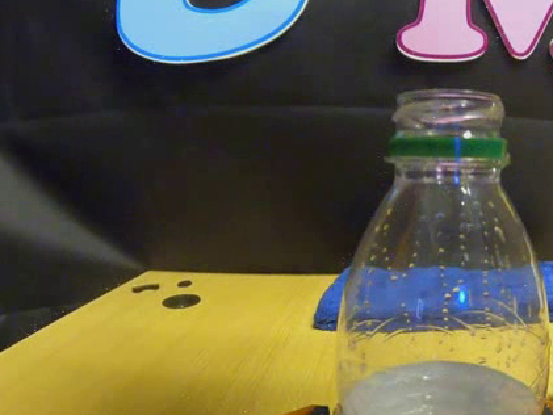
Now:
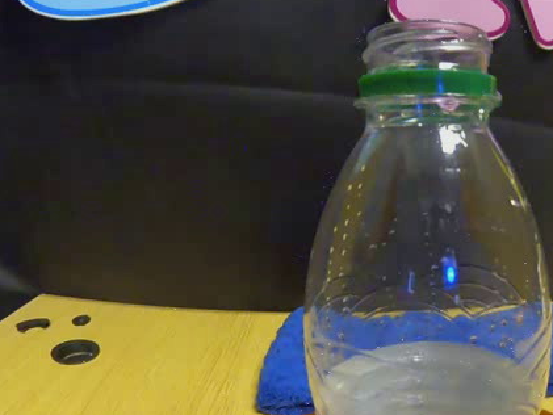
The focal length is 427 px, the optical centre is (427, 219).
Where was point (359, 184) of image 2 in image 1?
moved
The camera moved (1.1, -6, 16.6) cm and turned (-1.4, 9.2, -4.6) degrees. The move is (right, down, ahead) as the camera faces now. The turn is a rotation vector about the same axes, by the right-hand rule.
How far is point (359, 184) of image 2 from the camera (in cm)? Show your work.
Same point in image 1: it moved, so can't triangulate
Depth by eye: about 9.0 cm
